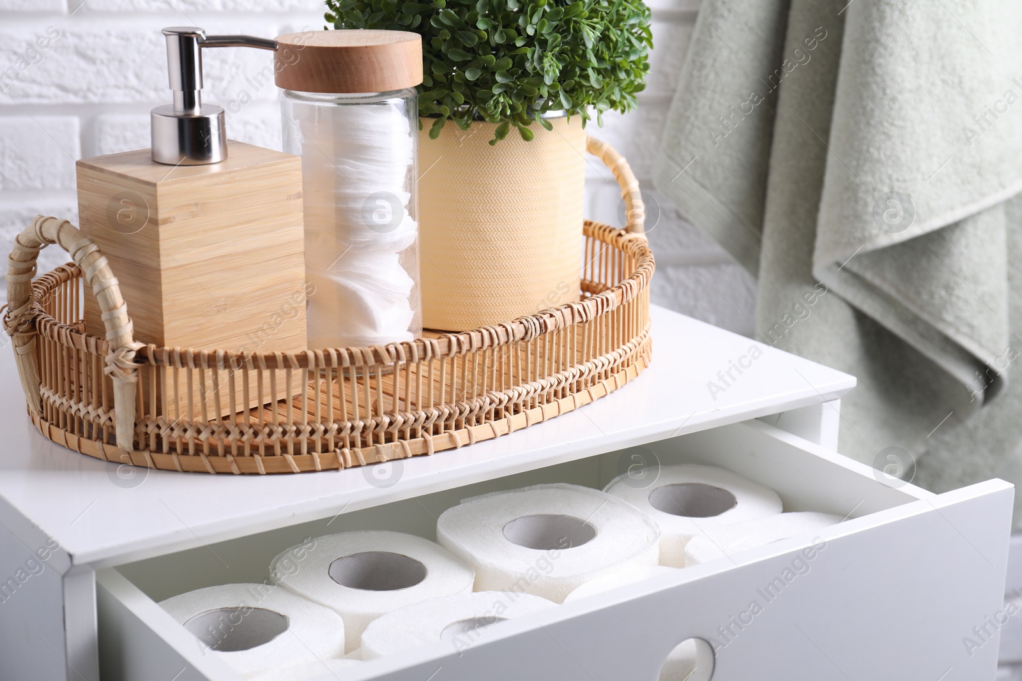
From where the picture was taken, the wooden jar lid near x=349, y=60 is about 69.8 cm away.
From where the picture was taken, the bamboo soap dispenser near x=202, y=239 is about 67.3 cm away.
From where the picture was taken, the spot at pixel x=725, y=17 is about 102.7 cm away.
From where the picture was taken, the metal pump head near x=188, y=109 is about 68.1 cm away.
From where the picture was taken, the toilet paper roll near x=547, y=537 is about 78.6 cm away.
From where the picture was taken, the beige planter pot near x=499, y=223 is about 80.3 cm away.
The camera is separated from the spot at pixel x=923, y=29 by 95.4 cm.
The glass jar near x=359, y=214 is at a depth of 73.5 cm.
